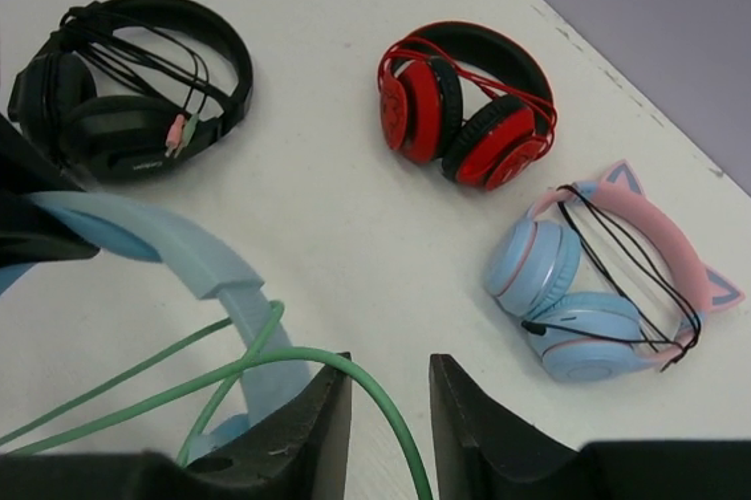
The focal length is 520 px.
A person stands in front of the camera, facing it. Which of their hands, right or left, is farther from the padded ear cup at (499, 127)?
right
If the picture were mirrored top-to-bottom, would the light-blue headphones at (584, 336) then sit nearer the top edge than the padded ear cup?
yes
